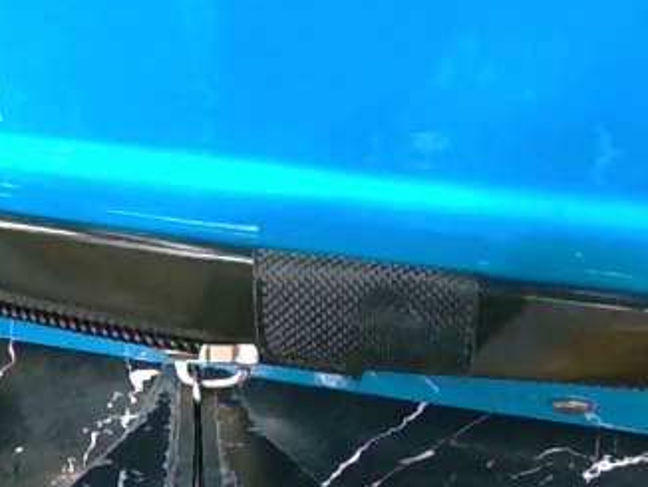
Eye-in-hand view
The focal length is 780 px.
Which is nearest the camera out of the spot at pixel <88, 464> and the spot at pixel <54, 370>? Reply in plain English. In the comparison between the spot at pixel <88, 464> and the spot at pixel <54, 370>, the closer to the camera is the spot at pixel <88, 464>.
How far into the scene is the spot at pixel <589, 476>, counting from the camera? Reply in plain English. The spot at pixel <589, 476> is at a depth of 227 mm.
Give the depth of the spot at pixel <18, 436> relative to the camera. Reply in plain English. As far as I can tell, the spot at pixel <18, 436> is 230 mm from the camera.
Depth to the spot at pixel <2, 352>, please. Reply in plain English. The estimated depth of the spot at pixel <2, 352> from the camera is 243 mm.
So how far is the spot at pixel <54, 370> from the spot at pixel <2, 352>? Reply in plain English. The spot at pixel <54, 370> and the spot at pixel <2, 352> sit about 20 mm from each other.
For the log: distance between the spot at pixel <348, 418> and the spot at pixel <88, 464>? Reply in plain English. The direct distance between the spot at pixel <348, 418> and the spot at pixel <88, 464> works out to 149 mm.
